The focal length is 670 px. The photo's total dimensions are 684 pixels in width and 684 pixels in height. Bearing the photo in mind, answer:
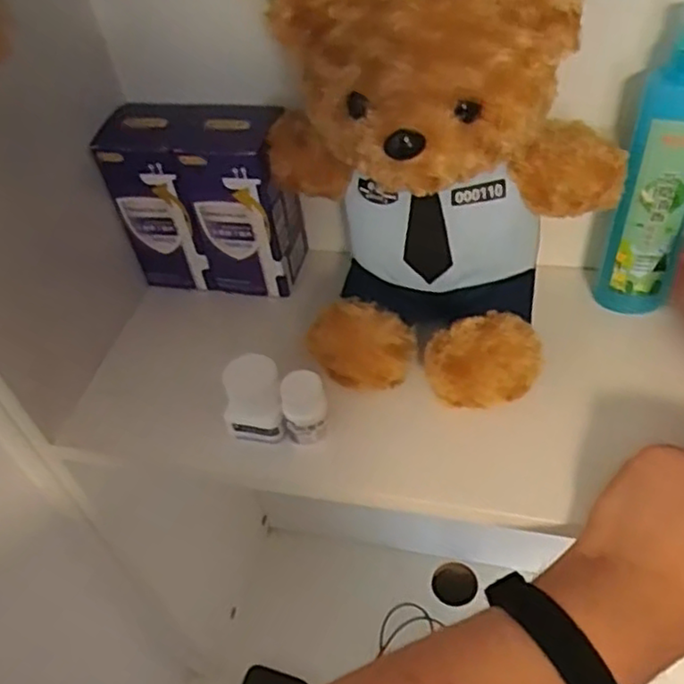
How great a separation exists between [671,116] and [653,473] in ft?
0.661

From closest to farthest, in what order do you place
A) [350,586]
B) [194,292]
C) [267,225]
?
[267,225] < [194,292] < [350,586]

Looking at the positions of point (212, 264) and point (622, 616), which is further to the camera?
point (212, 264)

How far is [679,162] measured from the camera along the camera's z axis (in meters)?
0.395

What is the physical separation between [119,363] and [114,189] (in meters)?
0.127

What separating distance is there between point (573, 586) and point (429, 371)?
0.153 metres

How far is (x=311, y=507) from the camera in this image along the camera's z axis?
36.26 inches

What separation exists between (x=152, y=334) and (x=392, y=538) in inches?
22.59

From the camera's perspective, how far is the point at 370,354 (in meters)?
0.427

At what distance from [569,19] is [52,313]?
0.555m

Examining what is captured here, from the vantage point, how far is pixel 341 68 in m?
0.355

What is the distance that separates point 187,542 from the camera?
66.4cm

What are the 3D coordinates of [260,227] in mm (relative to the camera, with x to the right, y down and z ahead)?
(-58, -81, 477)

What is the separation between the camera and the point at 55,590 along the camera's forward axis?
0.533 m

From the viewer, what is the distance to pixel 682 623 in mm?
316

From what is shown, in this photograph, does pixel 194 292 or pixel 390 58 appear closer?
pixel 390 58

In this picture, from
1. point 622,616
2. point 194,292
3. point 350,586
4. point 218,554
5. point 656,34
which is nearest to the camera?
point 622,616

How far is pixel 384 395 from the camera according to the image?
440 mm

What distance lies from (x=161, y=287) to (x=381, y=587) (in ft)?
2.034

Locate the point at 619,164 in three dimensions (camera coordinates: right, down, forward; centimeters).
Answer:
(15.9, -10.2, 38.6)

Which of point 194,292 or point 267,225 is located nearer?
point 267,225

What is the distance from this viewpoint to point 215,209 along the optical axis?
46.8 centimetres

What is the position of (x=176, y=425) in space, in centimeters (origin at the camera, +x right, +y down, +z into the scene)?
(-13.9, 7.0, 56.4)
